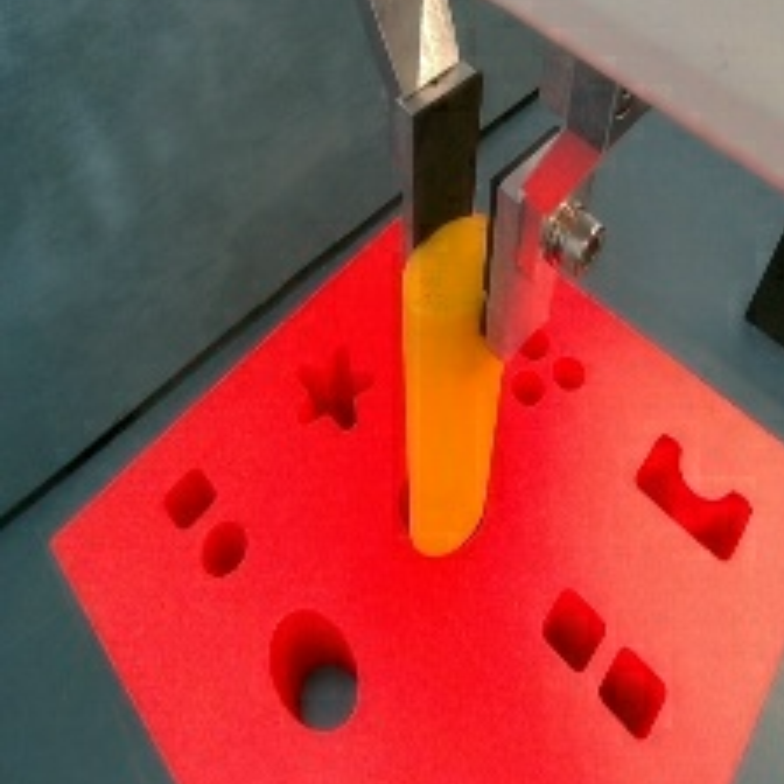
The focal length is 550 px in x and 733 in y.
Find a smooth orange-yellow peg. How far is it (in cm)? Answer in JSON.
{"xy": [453, 379], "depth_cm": 15.5}
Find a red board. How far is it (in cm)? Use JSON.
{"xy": [603, 659], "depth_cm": 19.3}
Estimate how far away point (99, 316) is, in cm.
29.3
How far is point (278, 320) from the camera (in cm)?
33.4
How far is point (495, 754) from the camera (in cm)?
18.0
